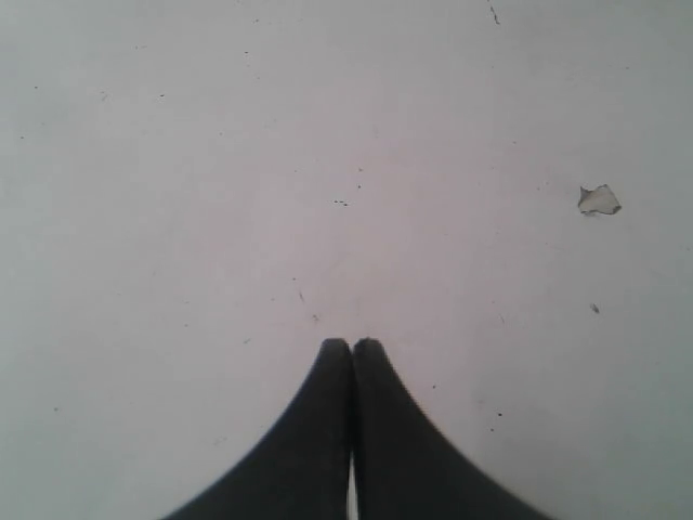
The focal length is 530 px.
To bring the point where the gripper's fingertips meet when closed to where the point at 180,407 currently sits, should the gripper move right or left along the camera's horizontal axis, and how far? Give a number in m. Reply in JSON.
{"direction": "left", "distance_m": 0.079}

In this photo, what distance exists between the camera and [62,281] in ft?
1.054

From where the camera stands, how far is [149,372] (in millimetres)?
268

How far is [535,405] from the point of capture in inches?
8.84

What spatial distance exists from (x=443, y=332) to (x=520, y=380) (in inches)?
1.58

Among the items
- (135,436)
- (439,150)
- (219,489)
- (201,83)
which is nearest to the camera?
(219,489)

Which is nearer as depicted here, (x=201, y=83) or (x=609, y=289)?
(x=609, y=289)

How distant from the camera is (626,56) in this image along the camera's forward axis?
371mm

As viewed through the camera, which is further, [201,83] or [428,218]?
[201,83]

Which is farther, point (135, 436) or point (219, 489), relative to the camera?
point (135, 436)

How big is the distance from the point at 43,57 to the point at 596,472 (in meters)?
0.572

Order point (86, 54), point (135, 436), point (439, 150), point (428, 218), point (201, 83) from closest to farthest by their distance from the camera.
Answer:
point (135, 436), point (428, 218), point (439, 150), point (201, 83), point (86, 54)

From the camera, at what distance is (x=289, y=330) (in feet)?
0.884

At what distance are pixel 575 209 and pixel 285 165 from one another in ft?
0.594

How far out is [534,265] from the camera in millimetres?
270

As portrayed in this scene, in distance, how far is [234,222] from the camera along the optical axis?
329mm

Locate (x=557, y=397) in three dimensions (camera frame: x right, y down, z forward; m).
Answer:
(0.089, 0.068, 0.226)

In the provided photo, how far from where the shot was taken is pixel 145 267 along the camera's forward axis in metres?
0.317

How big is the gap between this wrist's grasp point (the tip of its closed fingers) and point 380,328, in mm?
143

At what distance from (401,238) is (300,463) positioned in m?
0.231

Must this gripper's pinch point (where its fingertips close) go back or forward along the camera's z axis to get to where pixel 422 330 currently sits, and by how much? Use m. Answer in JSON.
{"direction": "forward", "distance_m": 0.137}

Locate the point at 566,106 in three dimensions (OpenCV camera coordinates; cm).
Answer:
(14.3, -8.3, 34.8)

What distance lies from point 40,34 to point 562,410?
0.606 m

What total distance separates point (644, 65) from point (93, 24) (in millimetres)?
514

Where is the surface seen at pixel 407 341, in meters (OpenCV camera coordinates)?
(0.030, 0.050, 0.254)

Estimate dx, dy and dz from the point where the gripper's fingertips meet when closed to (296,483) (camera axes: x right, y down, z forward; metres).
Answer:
(-0.008, -0.001, -0.053)

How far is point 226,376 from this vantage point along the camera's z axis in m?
0.259
